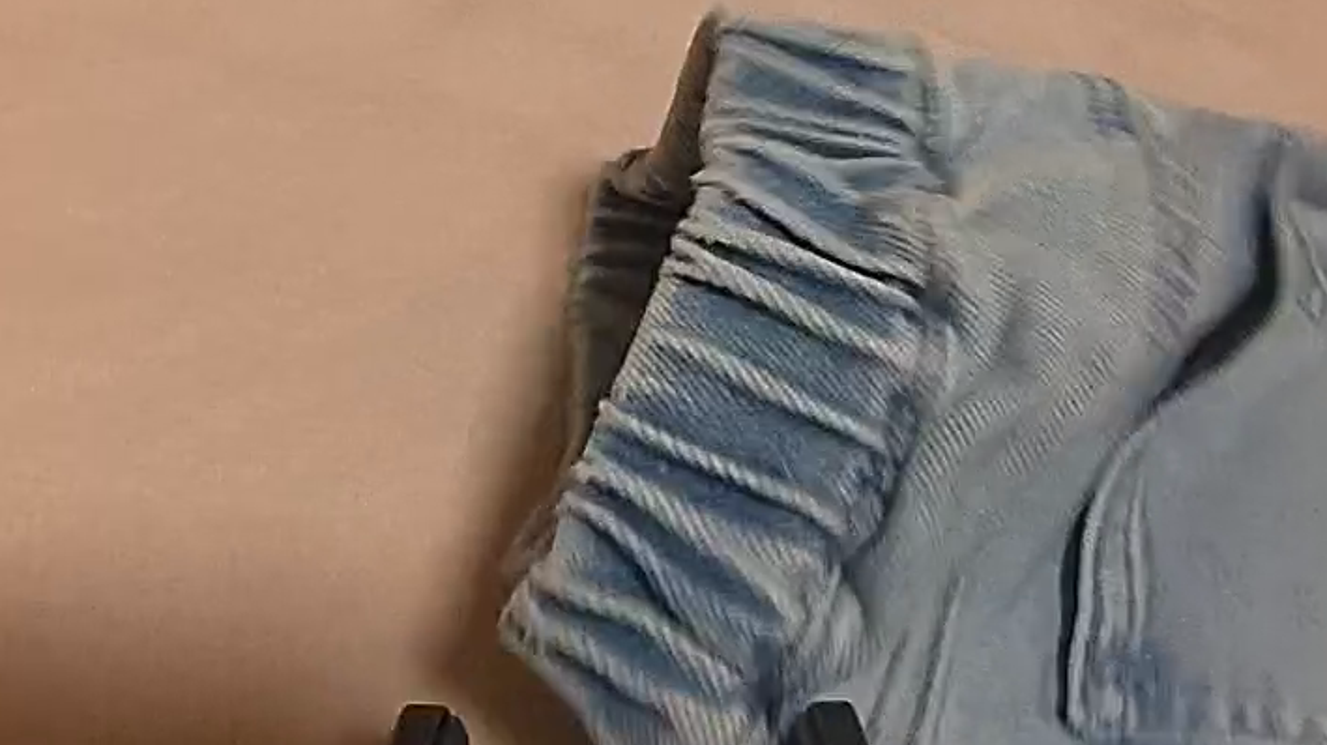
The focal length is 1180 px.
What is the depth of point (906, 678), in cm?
14.6
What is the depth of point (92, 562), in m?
0.142
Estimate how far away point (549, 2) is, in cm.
21.4
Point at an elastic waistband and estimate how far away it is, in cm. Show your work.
Location: (755, 420)
Edge pixels: (604, 393), (893, 483)
Size in the image = √((893 − 604)² + (483 − 393)²) = 303 px
Physical size ≈ 3.6 cm
Distance from the camera = focal length × physical size / size in the image = 1180 × 3.6 / 303 = 14.0 cm
